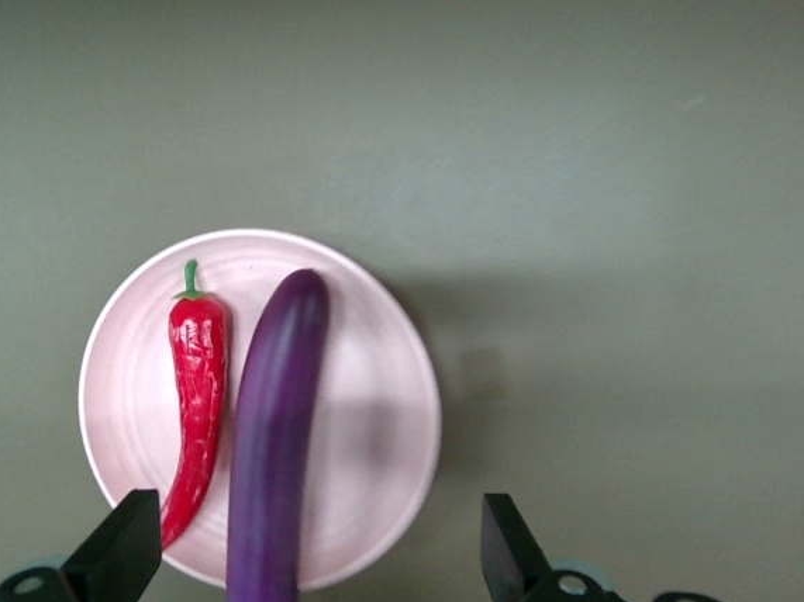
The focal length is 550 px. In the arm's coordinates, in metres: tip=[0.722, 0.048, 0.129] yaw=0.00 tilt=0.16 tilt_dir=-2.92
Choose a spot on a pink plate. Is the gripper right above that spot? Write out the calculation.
Pink plate: at (376, 424)
Where the gripper would land: (375, 383)
Gap right in the picture ≈ 0.000 m
Gap up in the picture ≈ -0.022 m
Picture right, in the arm's axes = (cos(yaw), sin(yaw)) = (cos(0.00), sin(0.00)) = (1.000, 0.000)
Picture up, in the arm's axes = (-sin(yaw), cos(yaw)) = (0.000, 1.000)
Move = gap right × picture right + gap up × picture up = 0.000 × (1.000, 0.000) + (-0.022) × (0.000, 1.000) = (0.000, -0.022) m
New position = tip + move = (0.722, 0.048) + (0.000, -0.022) = (0.722, 0.026) m
Length of the move = √(0.000² + (-0.022)²) = 0.022 m
Lined up (within 0.02 m)? 0.022 ≥ 0.02, so no
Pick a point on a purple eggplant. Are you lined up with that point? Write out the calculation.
Purple eggplant: at (279, 379)
Where the gripper would land: (375, 383)
Gap right in the picture ≈ -0.043 m
Gap up in the picture ≈ 0.011 m
Picture right, in the arm's axes = (cos(yaw), sin(yaw)) = (cos(0.00), sin(0.00)) = (1.000, 0.000)
Picture up, in the arm's axes = (-sin(yaw), cos(yaw)) = (0.000, 1.000)
Move = gap right × picture right + gap up × picture up = -0.043 × (1.000, 0.000) + 0.011 × (0.000, 1.000) = (-0.043, 0.011) m
New position = tip + move = (0.722, 0.048) + (-0.043, 0.011) = (0.679, 0.059) m
Length of the move = √((-0.043)² + 0.011²) = 0.044 m
Lined up (within 0.02 m)? 0.044 ≥ 0.02, so no
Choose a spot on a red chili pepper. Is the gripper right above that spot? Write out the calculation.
Red chili pepper: at (199, 318)
Where the gripper would land: (375, 383)
Gap right in the picture ≈ -0.091 m
Gap up in the picture ≈ 0.038 m
Picture right, in the arm's axes = (cos(yaw), sin(yaw)) = (cos(0.00), sin(0.00)) = (1.000, 0.000)
Picture up, in the arm's axes = (-sin(yaw), cos(yaw)) = (0.000, 1.000)
Move = gap right × picture right + gap up × picture up = -0.091 × (1.000, 0.000) + 0.038 × (0.000, 1.000) = (-0.091, 0.038) m
New position = tip + move = (0.722, 0.048) + (-0.091, 0.038) = (0.631, 0.086) m
Length of the move = √((-0.091)² + 0.038²) = 0.099 m
Lined up (within 0.02 m)? 0.099 ≥ 0.02, so no
